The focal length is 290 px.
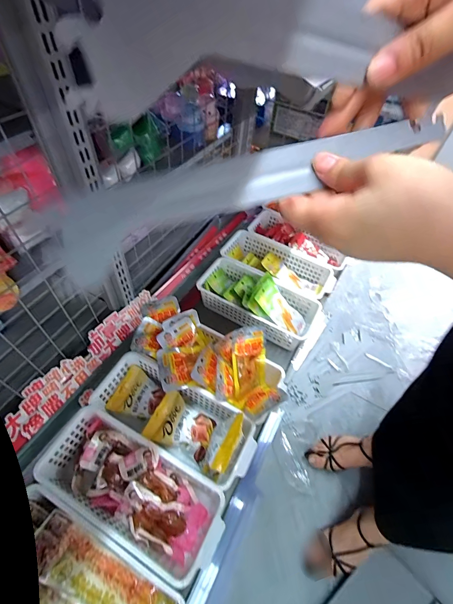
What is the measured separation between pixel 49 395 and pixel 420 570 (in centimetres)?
93.3

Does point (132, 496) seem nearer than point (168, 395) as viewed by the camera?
Yes

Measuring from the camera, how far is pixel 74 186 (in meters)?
0.443

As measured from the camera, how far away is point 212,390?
0.578 meters

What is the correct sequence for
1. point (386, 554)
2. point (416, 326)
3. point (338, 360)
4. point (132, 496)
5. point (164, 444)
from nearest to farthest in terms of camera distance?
point (132, 496)
point (164, 444)
point (386, 554)
point (338, 360)
point (416, 326)

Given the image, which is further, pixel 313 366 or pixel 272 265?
pixel 313 366

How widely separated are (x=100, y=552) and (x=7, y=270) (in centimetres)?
45.2

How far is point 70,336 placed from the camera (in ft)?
2.003

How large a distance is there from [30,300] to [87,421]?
237 mm

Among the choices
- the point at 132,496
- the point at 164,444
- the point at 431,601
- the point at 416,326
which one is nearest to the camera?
the point at 132,496

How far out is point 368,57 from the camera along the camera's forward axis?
0.605ft

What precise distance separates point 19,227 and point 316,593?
955 millimetres

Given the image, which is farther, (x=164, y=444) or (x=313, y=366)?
(x=313, y=366)

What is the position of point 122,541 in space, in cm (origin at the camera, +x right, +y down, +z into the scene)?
(-15.3, 35.2, 42.9)

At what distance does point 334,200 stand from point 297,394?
0.833 m

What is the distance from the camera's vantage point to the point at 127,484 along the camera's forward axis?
0.485 m

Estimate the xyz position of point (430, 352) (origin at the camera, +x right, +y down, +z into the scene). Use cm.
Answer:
(73.8, 18.3, 105.8)

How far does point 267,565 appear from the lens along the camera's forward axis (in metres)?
0.711

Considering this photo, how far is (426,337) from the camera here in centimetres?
109.6

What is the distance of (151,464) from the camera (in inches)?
18.86

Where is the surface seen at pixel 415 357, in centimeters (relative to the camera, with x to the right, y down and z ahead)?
(68.0, 19.9, 105.3)

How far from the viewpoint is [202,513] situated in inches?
19.45

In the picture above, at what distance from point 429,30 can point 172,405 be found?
57.1cm
